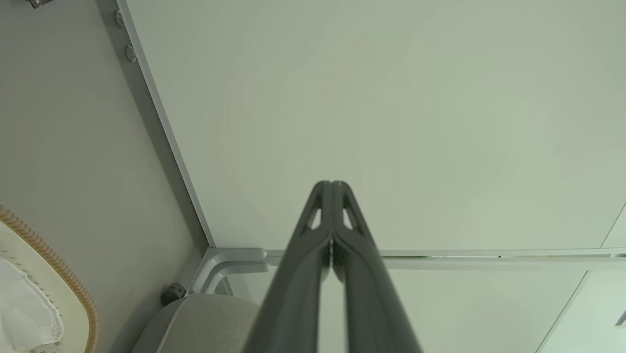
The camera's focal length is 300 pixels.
What's the depth to point [418, 250]? 81.2 cm or so.
How far is point [362, 112] from point [116, 67]? That's roughly 57.2 cm.
Is point [185, 185] nearer the camera than point [429, 141] is? No.
